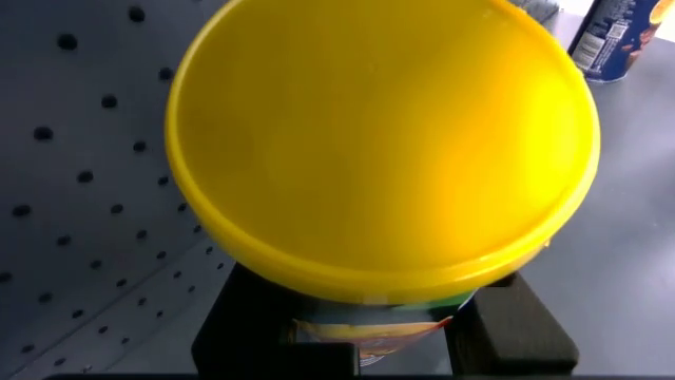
### How far does point <632, 319> lie from the point of view of this shot in metres? Tell me briefly.
I'd say 0.223 m.

### Not the pixel distance, the real one: how far is point <632, 319> from point <60, 21> in metres? Tell me briefly.
Close to 0.348 m.

### What distance separates point <50, 118> from the camera in metres? Tell me briefly.
It's about 0.147 m away.

### Report the depth value at point <611, 343>. (Unit: metres) Tell me briefly.
Point <611, 343> sits about 0.214 m away.

### What is the depth value of point <53, 215> in metres? Tell me briefly.
About 0.164 m from the camera.

